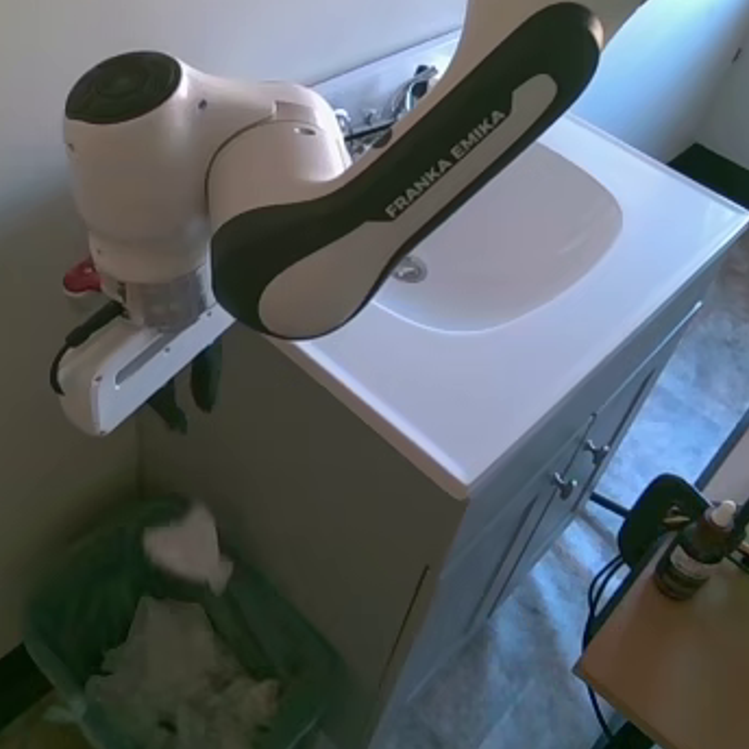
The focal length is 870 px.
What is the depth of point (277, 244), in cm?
47.5
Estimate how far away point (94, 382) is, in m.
0.60
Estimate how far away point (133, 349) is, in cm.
61.8
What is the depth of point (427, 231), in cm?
49.5
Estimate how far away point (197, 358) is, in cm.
71.1
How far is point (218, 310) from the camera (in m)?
0.69
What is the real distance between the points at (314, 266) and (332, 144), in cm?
10.3
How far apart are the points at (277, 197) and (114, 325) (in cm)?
18.8
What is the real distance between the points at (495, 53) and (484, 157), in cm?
5.7
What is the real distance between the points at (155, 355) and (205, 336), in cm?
5.4
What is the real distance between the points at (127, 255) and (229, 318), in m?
0.16
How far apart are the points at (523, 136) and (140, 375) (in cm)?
33.5
